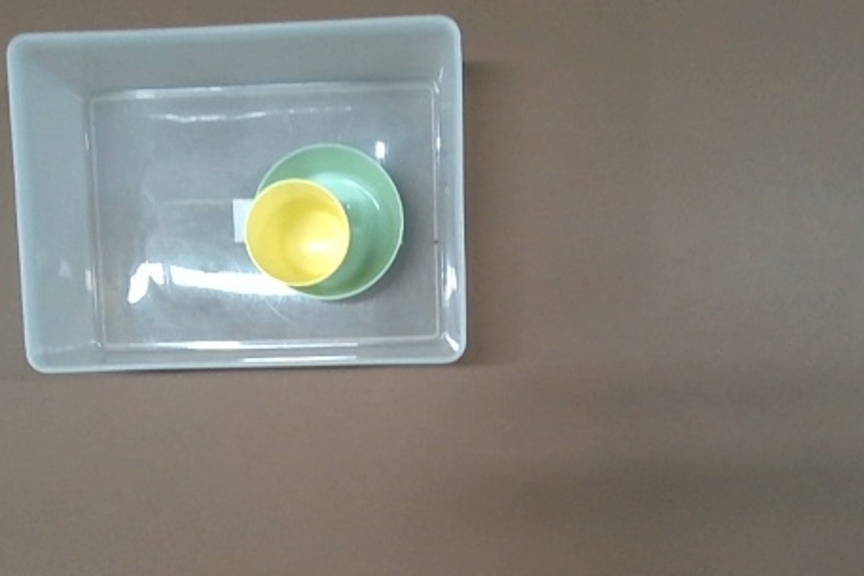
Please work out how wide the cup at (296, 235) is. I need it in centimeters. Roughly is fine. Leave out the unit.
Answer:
8
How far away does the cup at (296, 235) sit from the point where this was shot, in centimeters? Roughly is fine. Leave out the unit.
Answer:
55
